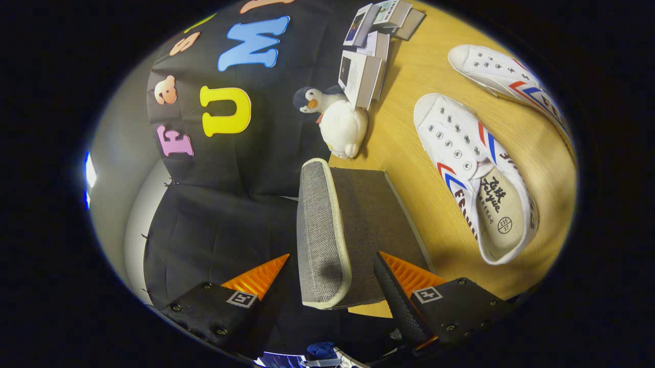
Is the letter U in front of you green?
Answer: No, the letter U is yellow.
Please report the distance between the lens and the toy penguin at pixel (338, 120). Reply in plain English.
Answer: I'd estimate 16.0 inches.
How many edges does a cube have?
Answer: A cube has twelve edges.
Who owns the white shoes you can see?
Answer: I can't tell from the photo
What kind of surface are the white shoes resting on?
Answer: A light wooden surface
